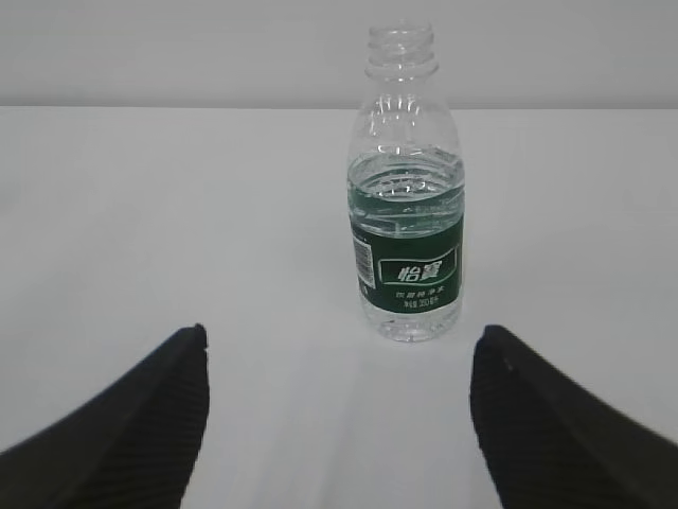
> I need to know: is the bottle at <407, 206> over 500 millimeters from the camera? Yes or no?
no
> Let me know the depth of pixel <450, 203>. (in millimetres) Digits only.
265
> Camera distance of pixel <230, 425>, in millimetres? Digits only.
282
> Please report the distance between the lens and pixel <198, 483>. (in millimetres) Digits only.
257
> From this vantage point, how far off is pixel <301, 207>, in millimetres? Digits only.
442
> What depth does the camera see pixel <513, 442> at, in millimetres? Digits only.
95
> Okay, pixel <540, 333> versus pixel <191, 290>: which one's closer to the camera?
pixel <540, 333>
